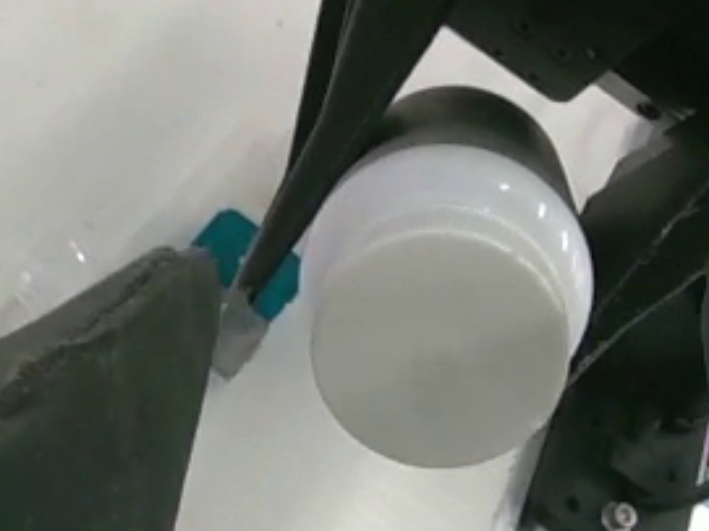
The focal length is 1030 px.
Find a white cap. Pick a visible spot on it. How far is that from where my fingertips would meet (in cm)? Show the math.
Where the fingertips would meet: at (454, 271), depth ≈ 14.9 cm
White cap: at (443, 255), depth ≈ 14.7 cm
Ahead = object depth - fingertip depth = 14.7 - 14.9 = -0.2 cm
Right of the fingertips ≈ -0.2 cm
Down from the fingertips ≈ -0.2 cm
Total distance = sqrt(ahead^2 + right^2 + down^2) = sqrt((-0.2)^2 + (-0.2)^2 + (-0.2)^2) = 0.3 cm
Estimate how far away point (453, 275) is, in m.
0.148
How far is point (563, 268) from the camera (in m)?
0.164
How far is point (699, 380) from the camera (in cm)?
42.0
